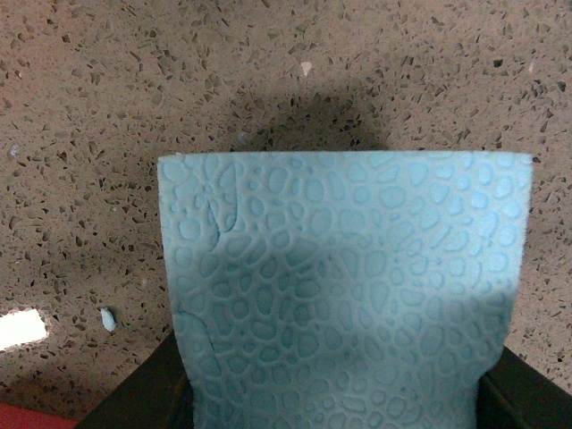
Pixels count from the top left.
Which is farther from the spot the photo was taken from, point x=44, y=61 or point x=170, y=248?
That would be point x=44, y=61.
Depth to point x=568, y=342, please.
It's 5.2 inches away.
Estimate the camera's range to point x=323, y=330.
Somewhere near 2.4 inches.
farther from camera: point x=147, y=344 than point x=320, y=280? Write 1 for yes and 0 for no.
1
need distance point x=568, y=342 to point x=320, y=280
It comes to 5.1 inches.
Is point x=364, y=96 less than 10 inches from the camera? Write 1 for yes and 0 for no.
1
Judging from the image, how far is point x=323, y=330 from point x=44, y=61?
Around 4.3 inches.
